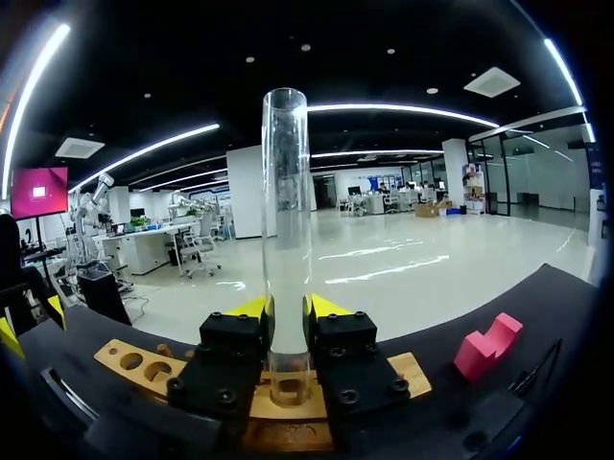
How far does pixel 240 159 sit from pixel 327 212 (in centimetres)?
259.5

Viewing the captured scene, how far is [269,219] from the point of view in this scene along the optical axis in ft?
0.298

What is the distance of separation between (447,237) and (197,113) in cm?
488.7

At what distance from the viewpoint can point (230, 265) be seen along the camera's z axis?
9.913 ft

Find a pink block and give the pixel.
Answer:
(488,346)

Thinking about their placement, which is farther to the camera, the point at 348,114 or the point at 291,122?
the point at 348,114

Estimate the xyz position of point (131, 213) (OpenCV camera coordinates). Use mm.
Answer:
(-4973, -296, 4743)

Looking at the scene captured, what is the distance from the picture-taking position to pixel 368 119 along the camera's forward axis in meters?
3.876

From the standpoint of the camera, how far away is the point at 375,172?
5115mm

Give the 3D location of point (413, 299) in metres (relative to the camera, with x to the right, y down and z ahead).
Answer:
(1.074, 0.696, 1.518)

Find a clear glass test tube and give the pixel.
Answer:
[286, 220]

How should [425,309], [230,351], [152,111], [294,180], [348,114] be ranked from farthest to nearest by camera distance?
[348,114] > [152,111] > [425,309] > [294,180] > [230,351]

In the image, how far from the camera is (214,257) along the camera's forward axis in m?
3.550

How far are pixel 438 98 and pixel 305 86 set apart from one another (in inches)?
97.29

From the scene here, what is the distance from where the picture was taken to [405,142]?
482.5cm

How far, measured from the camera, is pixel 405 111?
132.69 inches

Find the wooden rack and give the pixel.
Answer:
(145,364)

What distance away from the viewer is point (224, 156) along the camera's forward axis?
4.838 m

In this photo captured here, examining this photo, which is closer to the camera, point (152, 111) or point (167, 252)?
point (152, 111)

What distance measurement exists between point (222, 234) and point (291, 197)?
526.2 cm
